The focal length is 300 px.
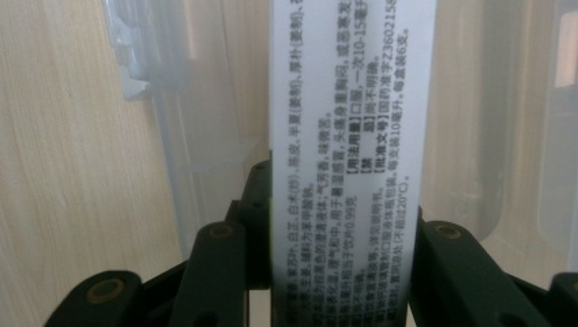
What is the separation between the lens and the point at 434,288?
2.54 inches

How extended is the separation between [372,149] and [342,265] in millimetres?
27

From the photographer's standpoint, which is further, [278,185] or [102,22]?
[102,22]

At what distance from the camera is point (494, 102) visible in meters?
0.20

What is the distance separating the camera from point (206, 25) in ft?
0.60

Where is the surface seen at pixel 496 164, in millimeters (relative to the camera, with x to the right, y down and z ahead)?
(148, 1, 209)

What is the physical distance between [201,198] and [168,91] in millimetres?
75

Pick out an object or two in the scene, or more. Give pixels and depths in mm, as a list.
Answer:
- carton (351, 157): 62 mm

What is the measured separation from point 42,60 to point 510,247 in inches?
13.79

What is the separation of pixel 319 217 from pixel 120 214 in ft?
0.64

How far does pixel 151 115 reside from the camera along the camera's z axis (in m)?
0.20

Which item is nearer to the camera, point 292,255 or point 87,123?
point 292,255

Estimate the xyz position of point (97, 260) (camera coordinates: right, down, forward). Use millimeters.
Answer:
(-141, 72, 217)

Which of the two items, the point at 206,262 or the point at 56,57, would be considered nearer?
the point at 206,262

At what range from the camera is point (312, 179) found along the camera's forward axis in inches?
2.46

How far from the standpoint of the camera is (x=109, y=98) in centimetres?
19.1

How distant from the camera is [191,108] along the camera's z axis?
0.20 meters

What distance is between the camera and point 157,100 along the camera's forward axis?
0.19 metres
